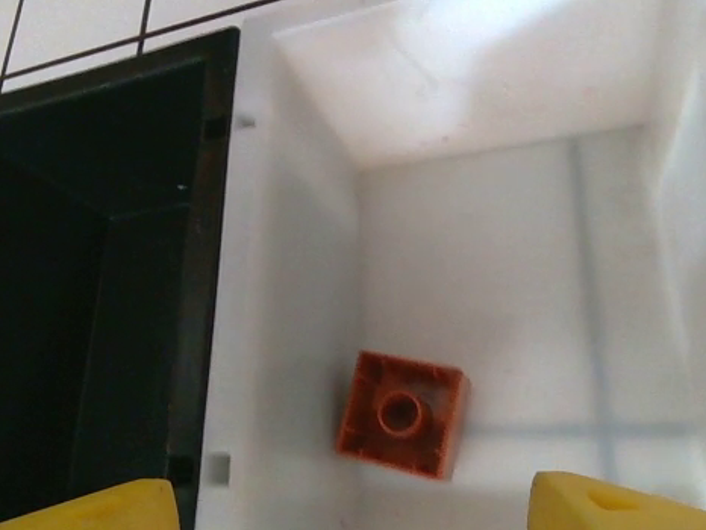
is the camera less than 0.51 meters away from the black container at (49, 311)
Yes.
Need depth of the white container at (702, 221) from the camera.
Close to 0.142 meters.
I want to know how far pixel (499, 176) is from the camera.
It's 0.213 meters away.
What is the direct line distance between the white container at (702, 221) and the black container at (49, 311)?
Somewhere around 0.221 meters.
So which is further, pixel (31, 430) or pixel (626, 479)?
Pixel (31, 430) is deeper.
